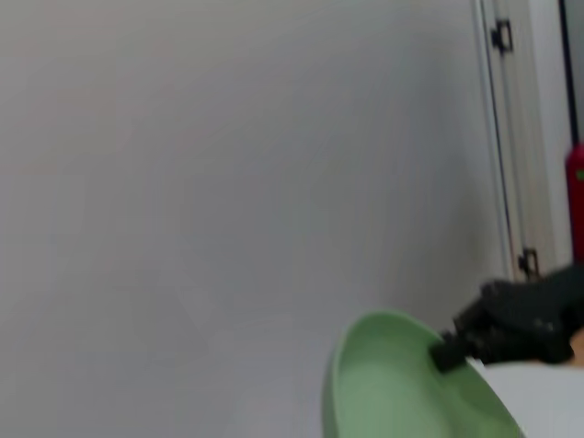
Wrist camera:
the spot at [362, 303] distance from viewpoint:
65.6 cm
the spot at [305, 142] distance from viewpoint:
56.5 cm
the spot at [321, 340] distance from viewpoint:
58.6 cm
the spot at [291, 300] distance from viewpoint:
54.6 cm
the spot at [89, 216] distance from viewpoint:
38.0 cm
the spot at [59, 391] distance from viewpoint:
36.3 cm
